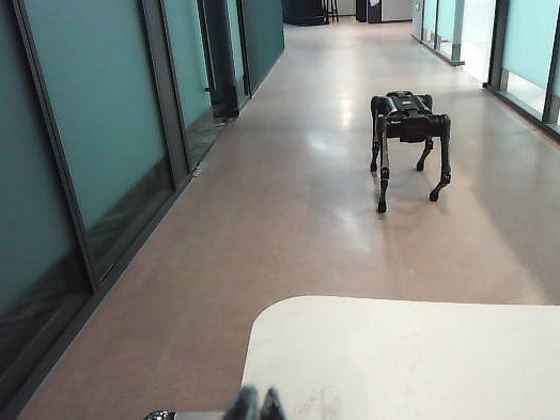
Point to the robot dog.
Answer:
(409,128)

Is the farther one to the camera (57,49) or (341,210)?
(341,210)

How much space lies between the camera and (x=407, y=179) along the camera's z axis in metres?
2.425

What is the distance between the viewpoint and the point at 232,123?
3482mm

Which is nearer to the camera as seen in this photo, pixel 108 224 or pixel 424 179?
pixel 108 224

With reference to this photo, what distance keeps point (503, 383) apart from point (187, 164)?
2.368 meters

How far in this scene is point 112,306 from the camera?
1.616m

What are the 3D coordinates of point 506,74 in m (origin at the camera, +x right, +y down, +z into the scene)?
(1.678, -1.009, 3.544)

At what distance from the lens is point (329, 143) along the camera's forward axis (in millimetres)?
2935

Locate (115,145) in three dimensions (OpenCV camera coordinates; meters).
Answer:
(-0.637, -0.250, 1.937)

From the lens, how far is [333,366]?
1.164 feet

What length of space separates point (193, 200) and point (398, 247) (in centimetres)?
101.0

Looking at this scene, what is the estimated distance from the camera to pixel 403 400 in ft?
1.051

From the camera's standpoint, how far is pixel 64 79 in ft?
5.333

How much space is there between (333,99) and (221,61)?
985 mm

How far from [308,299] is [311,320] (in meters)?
0.030

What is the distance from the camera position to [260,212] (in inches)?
84.88

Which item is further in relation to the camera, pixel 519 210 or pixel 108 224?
pixel 519 210
